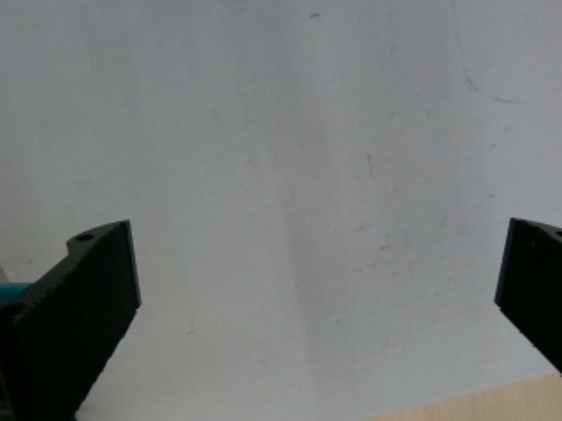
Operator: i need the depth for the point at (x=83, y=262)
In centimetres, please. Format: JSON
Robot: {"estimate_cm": 7.5}
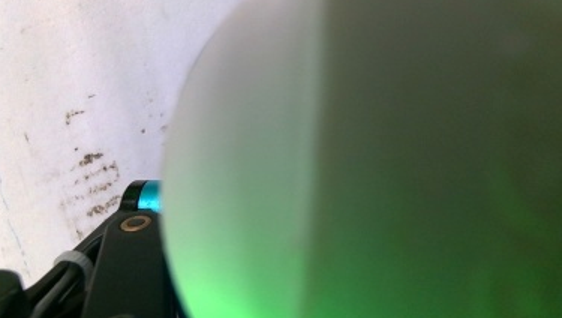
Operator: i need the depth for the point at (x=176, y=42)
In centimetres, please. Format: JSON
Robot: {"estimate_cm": 22.9}
